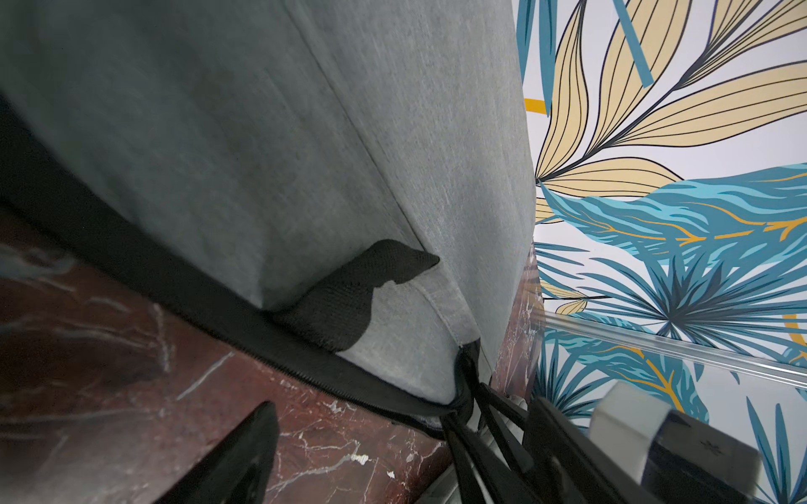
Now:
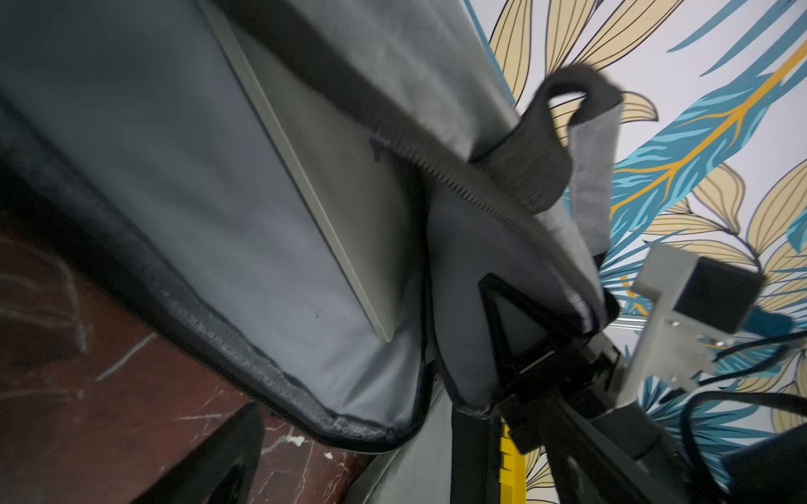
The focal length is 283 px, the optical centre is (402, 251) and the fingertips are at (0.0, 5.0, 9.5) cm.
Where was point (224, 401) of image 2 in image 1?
[293, 420]
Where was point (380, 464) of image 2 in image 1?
[441, 490]
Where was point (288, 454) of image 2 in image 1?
[351, 473]
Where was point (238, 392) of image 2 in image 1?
[308, 409]
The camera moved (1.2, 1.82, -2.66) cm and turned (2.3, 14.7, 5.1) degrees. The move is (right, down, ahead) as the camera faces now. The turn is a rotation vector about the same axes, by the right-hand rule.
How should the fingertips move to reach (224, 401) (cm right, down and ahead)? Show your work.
Same point in image 1: (293, 420)
Lens distortion: small
Corrected for the turn = (293, 420) rotated by (-2.3, -14.7, -5.1) degrees = (213, 476)
Parallax in y = 476 − 401 = 75 px
Pixels from centre = 476 − 251 = 225 px
Depth = (focal length × move down − pixels from centre × move ahead) ÷ parallax = (283 × 1.82 − 225 × (-2.66)) ÷ 75 = (515.06 − (-598.5)) ÷ 75 = 1113.56 ÷ 75 = 14.8 cm
Right of the camera ≈ -9.3 cm
Down from the camera ≈ 7.4 cm
From the fingertips = (right, down, depth) − fingertips = (-9.3, 7.4, 14.8) − (0.0, 5.0, 9.5) = (-9.3, 2.4, 5.3) cm
Is that point where the fingertips would close? no
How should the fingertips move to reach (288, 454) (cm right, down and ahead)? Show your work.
Same point in image 1: (351, 473)
Lens distortion: small
Corrected for the turn = (351, 473) rotated by (-2.3, -14.7, -5.1) degrees = (291, 518)
Parallax in y = 518 − 454 = 64 px
Pixels from centre = 518 − 251 = 267 px
Depth = (focal length × move down − pixels from centre × move ahead) ÷ parallax = (283 × 1.82 − 267 × (-2.66)) ÷ 64 = (515.06 − (-710.22)) ÷ 64 = 1225.28 ÷ 64 = 19.1 cm
Right of the camera ≈ -7.7 cm
Down from the camera ≈ 12.9 cm
From the fingertips = (right, down, depth) − fingertips = (-7.7, 12.9, 19.1) − (0.0, 5.0, 9.5) = (-7.7, 7.9, 9.6) cm
Is that point where the fingertips would close? no
